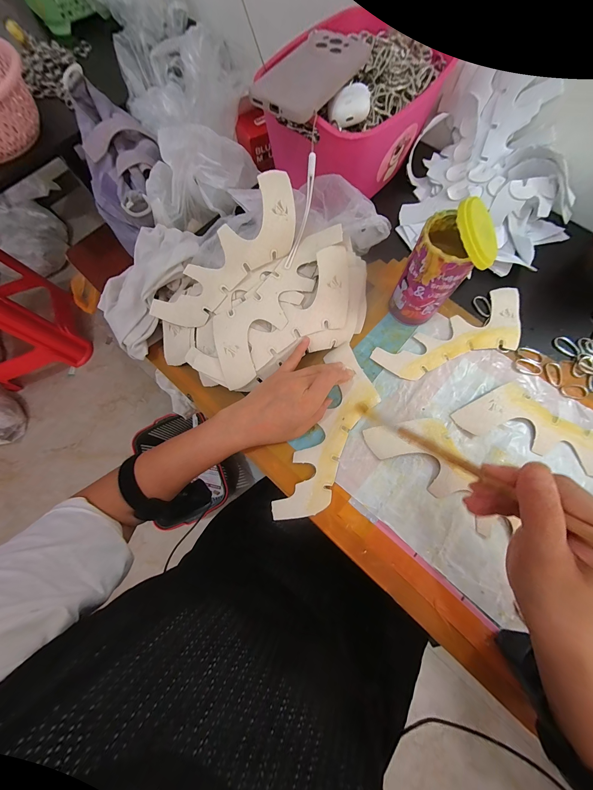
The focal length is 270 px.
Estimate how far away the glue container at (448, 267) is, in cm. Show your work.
Edges: (389, 309), (492, 220)
Real size across the line of sight ≈ 15.6 cm
Apparent size = √((492 − 389)² + (309 − 220)²) = 136 px
Depth = focal length × real size / apparent size = 270 × 15.6 / 136 = 31.0 cm
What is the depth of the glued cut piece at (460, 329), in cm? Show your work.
Edges: (370, 358), (519, 312)
Real size across the line of sight ≈ 20.9 cm
Apparent size = √((519 − 370)² + (358 − 312)²) = 156 px
Depth = focal length × real size / apparent size = 270 × 20.9 / 156 = 36.2 cm
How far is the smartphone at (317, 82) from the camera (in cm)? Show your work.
Edges: (271, 112), (352, 35)
Real size across the line of sight ≈ 13.0 cm
Apparent size = √((352 − 271)² + (112 − 35)²) = 112 px
Depth = focal length × real size / apparent size = 270 × 13.0 / 112 = 31.3 cm
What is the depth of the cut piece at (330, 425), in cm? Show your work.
Edges: (347, 343), (274, 520)
Real size across the line of sight ≈ 23.6 cm
Apparent size = √((347 − 274)² + (520 − 343)²) = 191 px
Depth = focal length × real size / apparent size = 270 × 23.6 / 191 = 33.4 cm
